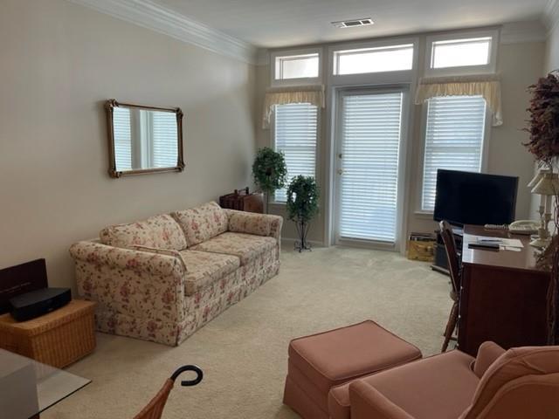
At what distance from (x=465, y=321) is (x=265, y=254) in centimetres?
223

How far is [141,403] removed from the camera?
226 cm

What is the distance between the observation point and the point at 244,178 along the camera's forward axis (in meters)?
5.76

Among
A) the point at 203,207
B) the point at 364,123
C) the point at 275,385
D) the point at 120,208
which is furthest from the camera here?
the point at 364,123

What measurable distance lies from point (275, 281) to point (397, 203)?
82.7 inches

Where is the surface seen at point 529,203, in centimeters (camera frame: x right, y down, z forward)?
(283, -6, 449)

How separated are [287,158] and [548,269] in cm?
411

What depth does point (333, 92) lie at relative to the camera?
5.40 meters

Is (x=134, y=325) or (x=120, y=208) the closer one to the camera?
(x=134, y=325)

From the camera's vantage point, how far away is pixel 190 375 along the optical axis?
255cm

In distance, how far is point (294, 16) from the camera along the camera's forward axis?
164 inches

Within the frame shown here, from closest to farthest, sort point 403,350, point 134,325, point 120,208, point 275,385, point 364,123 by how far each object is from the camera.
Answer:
point 403,350 → point 275,385 → point 134,325 → point 120,208 → point 364,123

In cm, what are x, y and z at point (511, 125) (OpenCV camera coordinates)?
(267, -97, 457)

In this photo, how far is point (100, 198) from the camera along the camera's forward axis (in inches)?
137

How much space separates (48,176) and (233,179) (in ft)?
8.93

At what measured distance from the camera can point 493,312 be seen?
7.44 ft

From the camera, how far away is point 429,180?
5082mm

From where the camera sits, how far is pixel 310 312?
3539mm

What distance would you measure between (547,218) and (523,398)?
2113mm

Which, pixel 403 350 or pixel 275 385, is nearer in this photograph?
pixel 403 350

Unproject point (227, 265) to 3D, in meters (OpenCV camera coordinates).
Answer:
(-0.46, 0.49, 3.48)

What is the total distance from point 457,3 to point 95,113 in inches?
137

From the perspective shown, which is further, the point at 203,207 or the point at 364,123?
the point at 364,123
